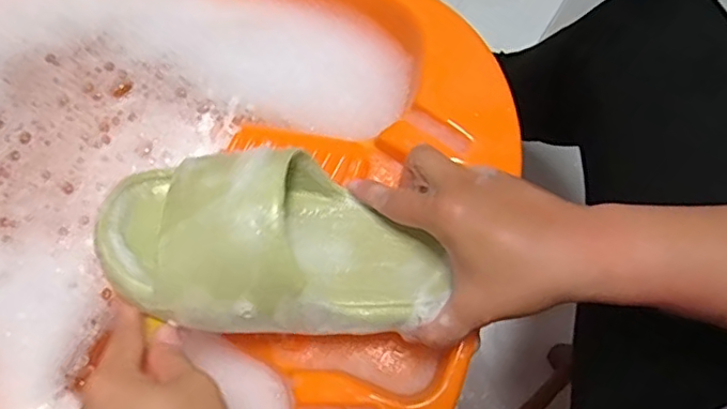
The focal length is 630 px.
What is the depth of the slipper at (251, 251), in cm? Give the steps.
Opposite edges: (94, 247), (442, 247)
Physical span across the view ≈ 20.9 cm
Span in the image = 442 − 94 = 348 px
Distance from the camera = focal length × physical span ÷ span in the image = 630 × 20.9 ÷ 348 = 37.8 cm
